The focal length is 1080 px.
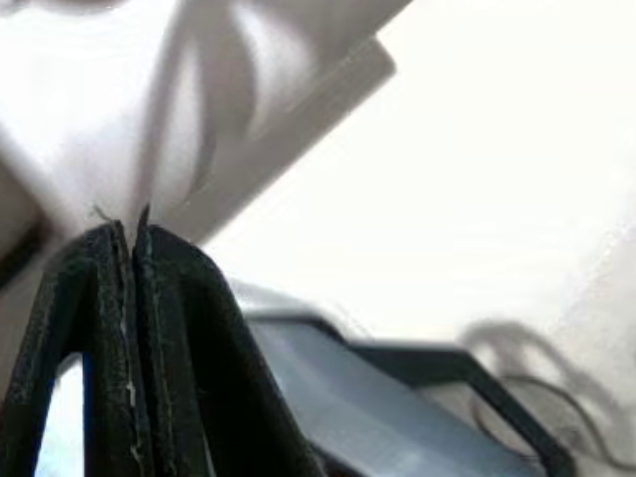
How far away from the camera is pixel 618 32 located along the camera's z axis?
127.4 cm

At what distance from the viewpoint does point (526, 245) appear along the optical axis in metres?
1.115

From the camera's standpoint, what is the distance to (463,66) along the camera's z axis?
1159 mm

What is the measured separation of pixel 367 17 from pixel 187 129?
0.066 metres

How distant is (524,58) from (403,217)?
0.243m

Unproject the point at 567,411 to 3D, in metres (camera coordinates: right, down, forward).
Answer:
(0.229, 0.167, 1.118)

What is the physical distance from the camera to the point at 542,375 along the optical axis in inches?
43.64

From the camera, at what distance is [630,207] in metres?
1.208

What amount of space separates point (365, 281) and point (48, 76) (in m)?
0.779

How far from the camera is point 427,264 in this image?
1074mm

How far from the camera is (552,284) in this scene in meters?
1.123

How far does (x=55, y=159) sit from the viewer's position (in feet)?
0.925

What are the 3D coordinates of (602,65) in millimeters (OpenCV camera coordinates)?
(280, -177, 1234)

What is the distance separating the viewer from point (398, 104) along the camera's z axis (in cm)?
112.6

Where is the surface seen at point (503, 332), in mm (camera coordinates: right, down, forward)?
(167, 90, 1094)

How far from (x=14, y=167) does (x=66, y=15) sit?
4.4cm

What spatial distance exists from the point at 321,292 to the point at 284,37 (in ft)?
2.392

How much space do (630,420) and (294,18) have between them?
92.5 centimetres
